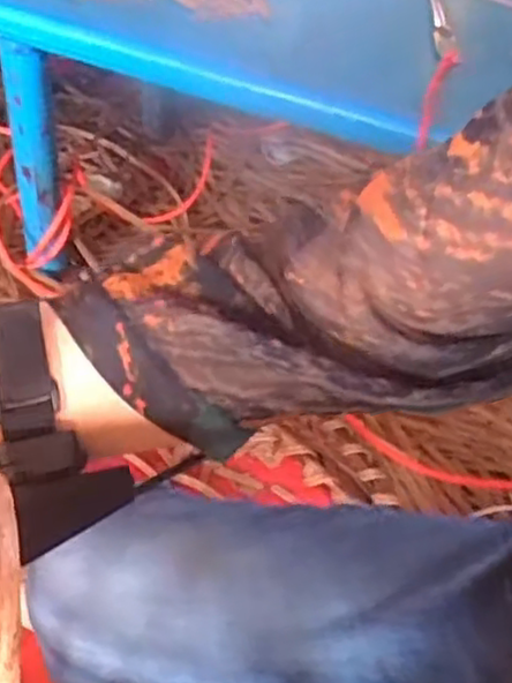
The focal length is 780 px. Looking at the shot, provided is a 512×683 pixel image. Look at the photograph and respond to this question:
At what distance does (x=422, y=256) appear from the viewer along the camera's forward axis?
0.31 meters

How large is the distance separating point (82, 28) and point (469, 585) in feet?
2.20

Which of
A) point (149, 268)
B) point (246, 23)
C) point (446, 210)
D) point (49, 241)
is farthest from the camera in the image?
point (49, 241)

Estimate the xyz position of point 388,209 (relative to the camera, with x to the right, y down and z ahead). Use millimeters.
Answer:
(54, -54, 320)

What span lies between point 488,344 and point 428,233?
56 millimetres

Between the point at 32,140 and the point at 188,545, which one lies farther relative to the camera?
the point at 32,140

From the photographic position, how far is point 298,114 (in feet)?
3.37

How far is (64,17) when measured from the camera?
2.658 ft

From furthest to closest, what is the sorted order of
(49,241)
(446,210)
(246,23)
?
(49,241), (246,23), (446,210)

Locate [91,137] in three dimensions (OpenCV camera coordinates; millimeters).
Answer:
(-321, -398, 1478)

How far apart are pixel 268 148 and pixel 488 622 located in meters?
1.24

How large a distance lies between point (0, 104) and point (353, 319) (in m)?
1.32

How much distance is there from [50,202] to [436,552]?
809mm

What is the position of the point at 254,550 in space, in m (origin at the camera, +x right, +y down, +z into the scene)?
(-0.002, 0.113, 0.432)

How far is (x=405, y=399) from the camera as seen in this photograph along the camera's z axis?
336 millimetres

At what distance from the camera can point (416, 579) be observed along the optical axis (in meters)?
0.43

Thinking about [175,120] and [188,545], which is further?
[175,120]

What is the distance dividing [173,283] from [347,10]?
699 millimetres

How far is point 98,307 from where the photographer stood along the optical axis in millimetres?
338

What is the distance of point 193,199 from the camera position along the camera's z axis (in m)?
1.37

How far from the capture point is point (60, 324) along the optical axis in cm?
33.3

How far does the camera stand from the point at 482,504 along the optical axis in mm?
992
